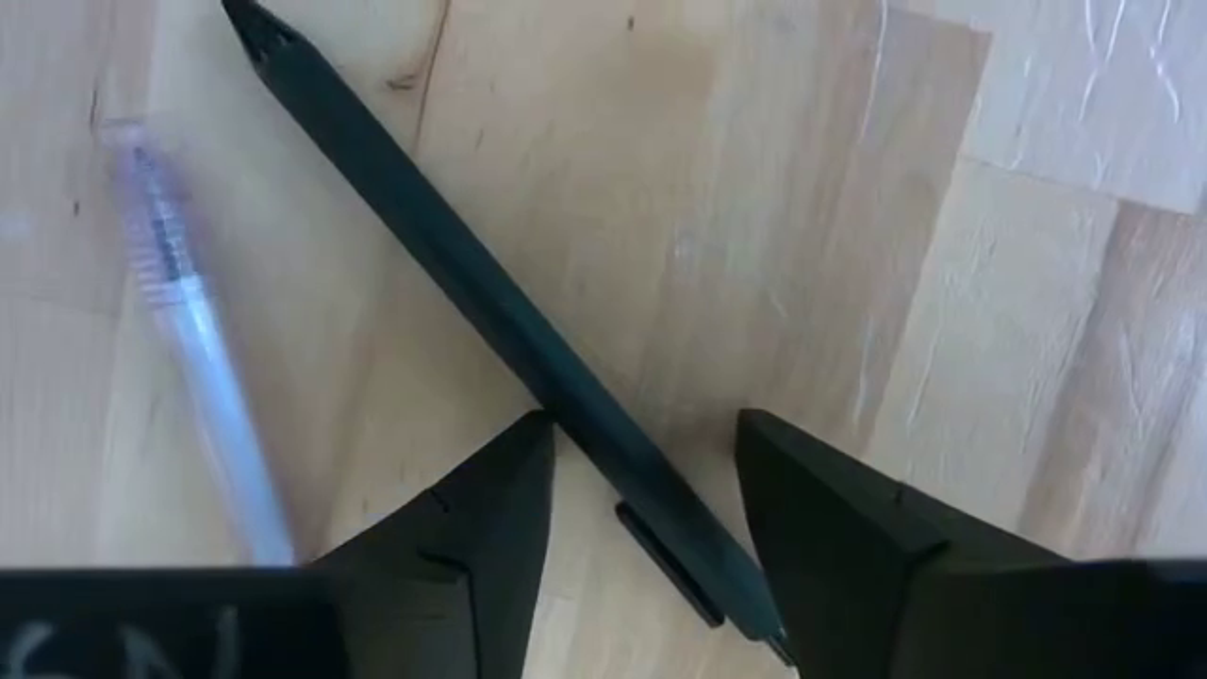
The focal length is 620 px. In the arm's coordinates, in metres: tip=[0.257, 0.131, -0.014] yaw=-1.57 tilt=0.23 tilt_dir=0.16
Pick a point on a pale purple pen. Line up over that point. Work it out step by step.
Pale purple pen: pixel (189, 359)
Going straight down, the gripper lands at: (662, 445)
Offset right in the image ≈ -0.084 m
Offset up in the image ≈ 0.016 m
Image right, in the arm's axes = (cos(yaw), sin(yaw)) = (cos(-1.57), sin(-1.57)) = (0.001, -1.000)
Image up, in the arm's axes = (-sin(yaw), cos(yaw)) = (1.000, 0.001)
Move = offset right × image right + offset up × image up = -0.084 × (0.001, -1.000) + 0.016 × (1.000, 0.001) = (0.016, 0.084) m
Target = tip + move = (0.257, 0.131) + (0.016, 0.084) = (0.273, 0.215) m
Distance to move = √(0.016² + 0.084²) = 0.086 m
Lined up already (within 0.02 m)? 0.086 ≥ 0.02, so no
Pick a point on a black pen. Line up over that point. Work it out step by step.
Black pen: pixel (472, 300)
Going straight down, the gripper lands at: (662, 445)
Offset right in the image ≈ -0.033 m
Offset up in the image ≈ 0.026 m
Image right, in the arm's axes = (cos(yaw), sin(yaw)) = (cos(-1.57), sin(-1.57)) = (0.001, -1.000)
Image up, in the arm's axes = (-sin(yaw), cos(yaw)) = (1.000, 0.001)
Move = offset right × image right + offset up × image up = -0.033 × (0.001, -1.000) + 0.026 × (1.000, 0.001) = (0.026, 0.033) m
Target = tip + move = (0.257, 0.131) + (0.026, 0.033) = (0.283, 0.164) m
Distance to move = √(0.026² + 0.033²) = 0.042 m
Lined up already (within 0.02 m)? 0.042 ≥ 0.02, so no
